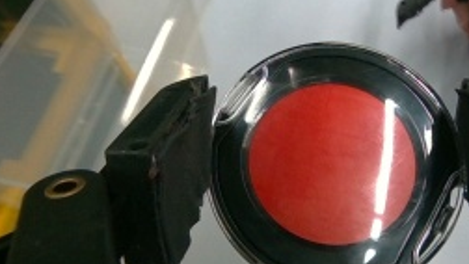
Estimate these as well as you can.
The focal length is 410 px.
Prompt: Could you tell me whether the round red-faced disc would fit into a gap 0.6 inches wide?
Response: No.

